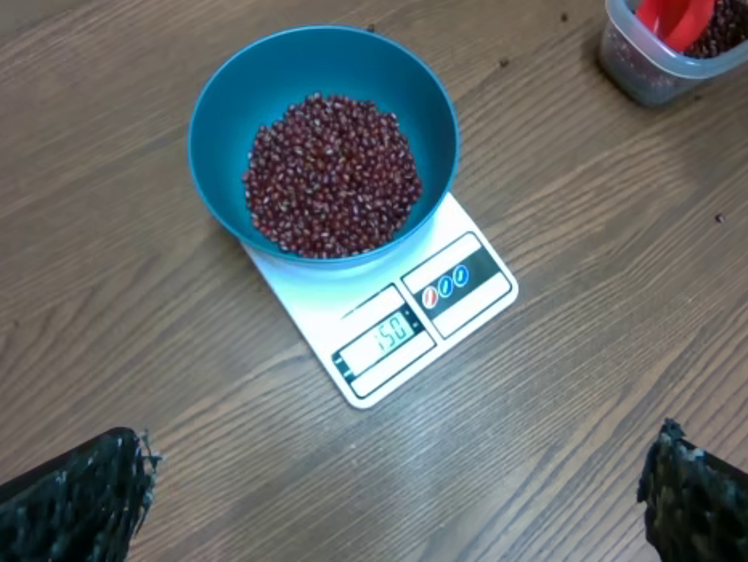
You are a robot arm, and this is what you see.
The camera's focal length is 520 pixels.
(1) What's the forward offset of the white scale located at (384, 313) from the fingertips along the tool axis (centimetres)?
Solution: Roughly 25.4 centimetres ahead of the tips.
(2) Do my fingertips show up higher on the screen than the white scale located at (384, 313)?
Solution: No.
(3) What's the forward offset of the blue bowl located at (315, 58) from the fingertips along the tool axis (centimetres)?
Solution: Roughly 32.2 centimetres ahead of the tips.
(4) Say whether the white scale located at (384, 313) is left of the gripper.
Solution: Yes.
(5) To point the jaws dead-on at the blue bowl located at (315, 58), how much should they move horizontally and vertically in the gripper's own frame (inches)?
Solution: You'd move 2.4 inches left and 1.9 inches up.
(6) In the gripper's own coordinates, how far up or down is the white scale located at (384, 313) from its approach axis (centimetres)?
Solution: It's 11.8 centimetres down in the gripper's frame.
